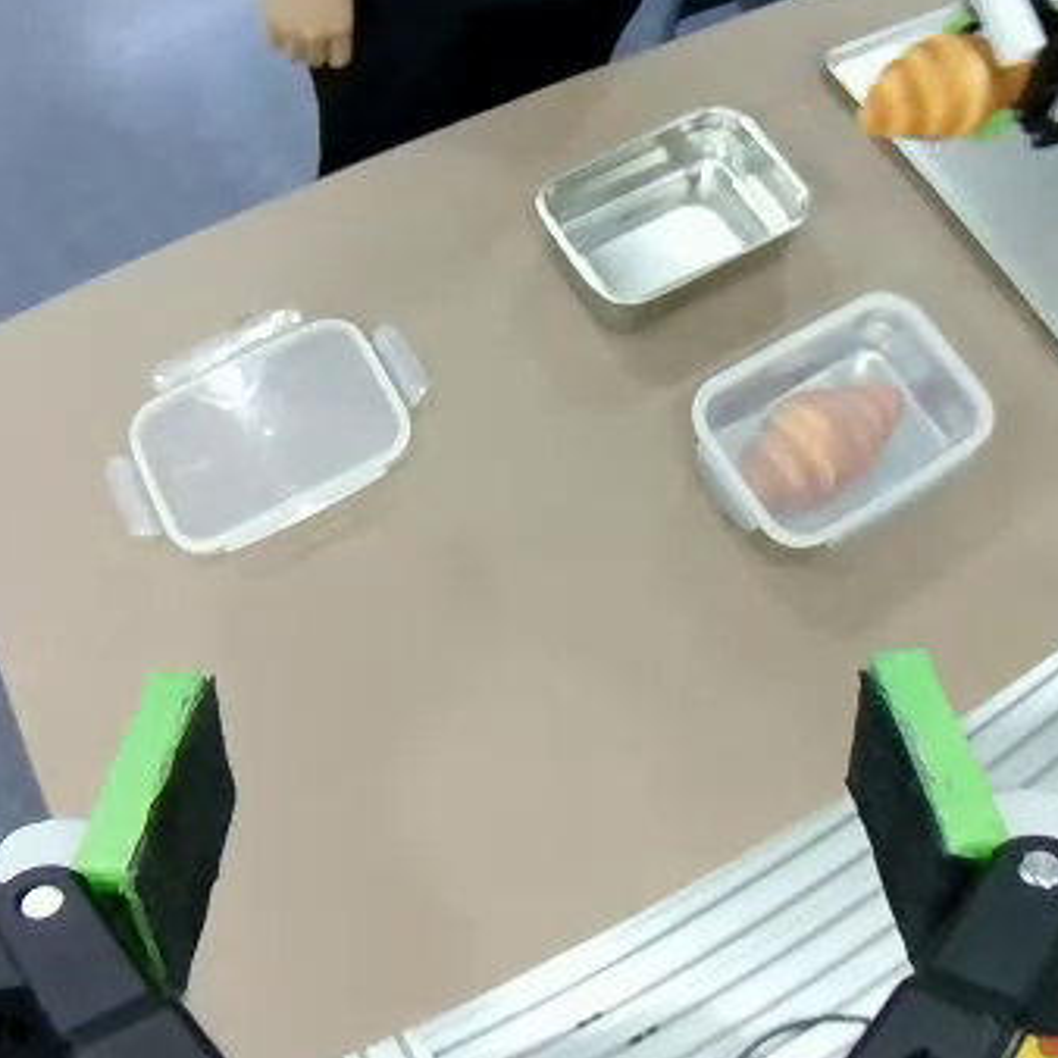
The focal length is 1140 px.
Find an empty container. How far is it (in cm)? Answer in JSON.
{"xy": [674, 208], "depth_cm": 88.7}
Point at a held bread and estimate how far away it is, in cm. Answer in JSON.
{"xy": [934, 86], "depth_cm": 62.3}
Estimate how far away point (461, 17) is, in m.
0.968
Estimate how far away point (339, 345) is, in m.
0.819
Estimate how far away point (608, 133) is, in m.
0.921
